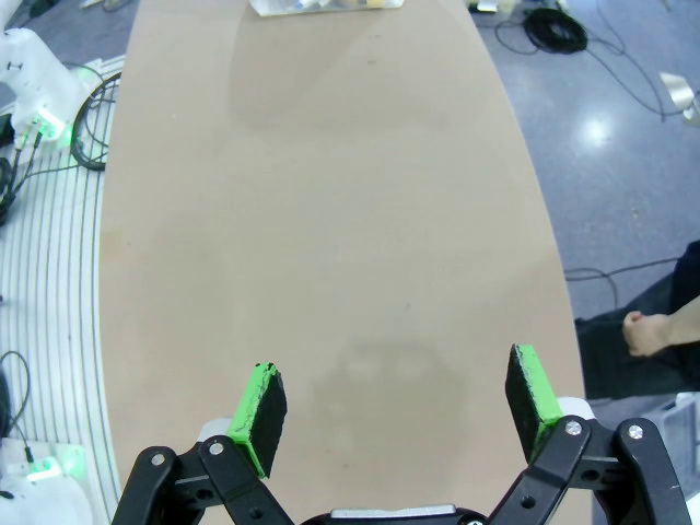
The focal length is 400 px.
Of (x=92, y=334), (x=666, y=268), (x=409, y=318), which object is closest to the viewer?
(x=409, y=318)

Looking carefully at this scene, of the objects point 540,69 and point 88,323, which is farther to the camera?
point 540,69

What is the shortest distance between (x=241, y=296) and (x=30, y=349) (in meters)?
0.47

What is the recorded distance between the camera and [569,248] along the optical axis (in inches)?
48.16

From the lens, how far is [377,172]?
16.83 inches

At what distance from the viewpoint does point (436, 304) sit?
38.9 cm

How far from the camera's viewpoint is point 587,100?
1353 millimetres

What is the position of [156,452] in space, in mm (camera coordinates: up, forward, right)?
(-44, 84, -46)

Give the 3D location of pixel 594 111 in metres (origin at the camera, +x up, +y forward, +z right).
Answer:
(0.680, 1.340, 1.050)

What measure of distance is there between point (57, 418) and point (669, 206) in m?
2.01

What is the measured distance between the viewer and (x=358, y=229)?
0.41m

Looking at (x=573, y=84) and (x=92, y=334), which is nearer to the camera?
(x=92, y=334)

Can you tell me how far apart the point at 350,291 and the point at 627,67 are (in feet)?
6.46

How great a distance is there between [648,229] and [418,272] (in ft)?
4.52

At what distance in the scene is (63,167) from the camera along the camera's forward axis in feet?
2.01

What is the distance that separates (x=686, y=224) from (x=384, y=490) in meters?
1.67

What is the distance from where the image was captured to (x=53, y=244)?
0.57 meters

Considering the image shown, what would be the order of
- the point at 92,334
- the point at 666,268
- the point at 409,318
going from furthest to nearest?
the point at 666,268 → the point at 92,334 → the point at 409,318

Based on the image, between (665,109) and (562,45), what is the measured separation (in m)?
0.60

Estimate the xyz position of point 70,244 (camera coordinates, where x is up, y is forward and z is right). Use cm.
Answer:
(5.0, 57.2, -46.4)

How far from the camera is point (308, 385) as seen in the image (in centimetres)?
38.1

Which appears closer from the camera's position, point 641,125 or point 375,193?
point 375,193

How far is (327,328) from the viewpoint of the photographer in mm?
393
